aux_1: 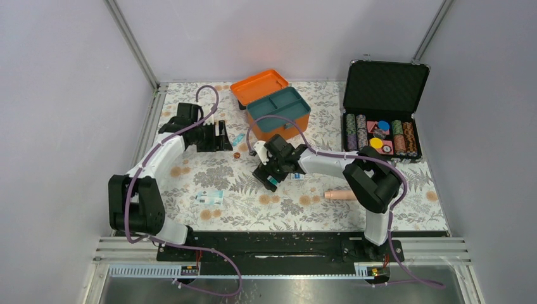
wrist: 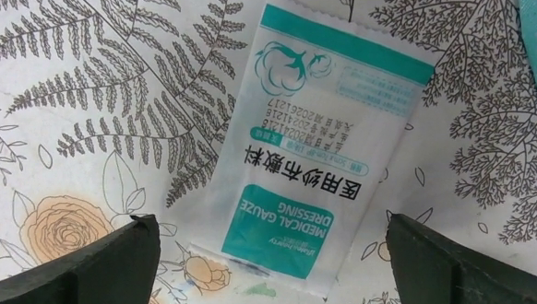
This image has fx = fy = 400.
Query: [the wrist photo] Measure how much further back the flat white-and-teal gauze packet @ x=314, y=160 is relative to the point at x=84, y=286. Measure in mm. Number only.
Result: 55
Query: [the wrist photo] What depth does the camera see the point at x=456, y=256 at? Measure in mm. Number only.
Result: 97
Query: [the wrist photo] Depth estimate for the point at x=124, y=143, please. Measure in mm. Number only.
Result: 149
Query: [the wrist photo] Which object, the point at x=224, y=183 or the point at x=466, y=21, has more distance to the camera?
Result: point at x=224, y=183
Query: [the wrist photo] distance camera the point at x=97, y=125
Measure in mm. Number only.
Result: 148
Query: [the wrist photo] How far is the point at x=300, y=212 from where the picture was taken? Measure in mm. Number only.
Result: 151
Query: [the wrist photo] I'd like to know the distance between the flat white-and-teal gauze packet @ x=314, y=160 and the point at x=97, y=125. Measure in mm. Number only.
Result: 80
